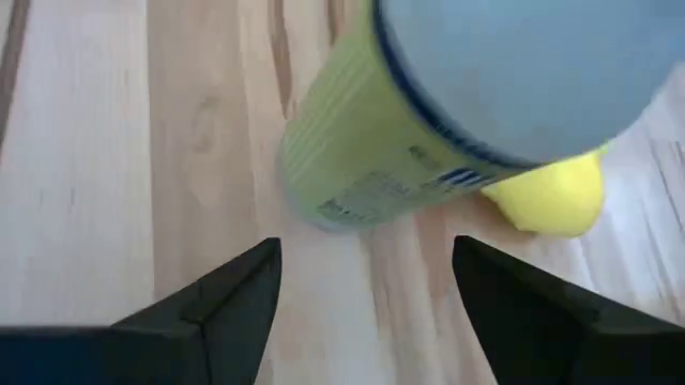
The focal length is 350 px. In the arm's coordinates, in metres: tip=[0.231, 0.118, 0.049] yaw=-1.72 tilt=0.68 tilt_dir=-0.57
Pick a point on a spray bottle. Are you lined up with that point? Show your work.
Spray bottle: at (428, 119)
Going straight down, the gripper lands at: (321, 262)
Offset right in the image ~ -0.005 m (measured in the arm's xy plane; from this camera angle, the point appears right of the landing spot)
Offset up in the image ~ 0.026 m
Image right, in the arm's axes = (cos(yaw), sin(yaw)) = (cos(-1.72), sin(-1.72)) = (-0.149, -0.989)
Image up, in the arm's axes = (-sin(yaw), cos(yaw)) = (0.989, -0.149)
Move = offset right * image right + offset up * image up = -0.005 * (-0.149, -0.989) + 0.026 * (0.989, -0.149) = (0.026, 0.001) m
Goal = tip + move = (0.231, 0.118) + (0.026, 0.001) = (0.257, 0.119) m
Distance to move = sqrt(0.026**2 + 0.001**2) = 0.026 m
Lined up (within 0.02 m)? 0.026 >= 0.02, so no
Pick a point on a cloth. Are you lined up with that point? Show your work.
Cloth: at (551, 195)
Going straight down, the gripper lands at: (321, 262)
Offset right in the image ~ 0.124 m
Offset up in the image ~ 0.038 m
Image right, in the arm's axes = (cos(yaw), sin(yaw)) = (cos(-1.72), sin(-1.72)) = (-0.149, -0.989)
Image up, in the arm's axes = (-sin(yaw), cos(yaw)) = (0.989, -0.149)
Move = offset right * image right + offset up * image up = 0.124 * (-0.149, -0.989) + 0.038 * (0.989, -0.149) = (0.019, -0.128) m
Goal = tip + move = (0.231, 0.118) + (0.019, -0.128) = (0.250, -0.010) m
Distance to move = sqrt(0.019**2 + (-0.128)**2) = 0.129 m
Lined up (within 0.02 m)? 0.129 >= 0.02, so no
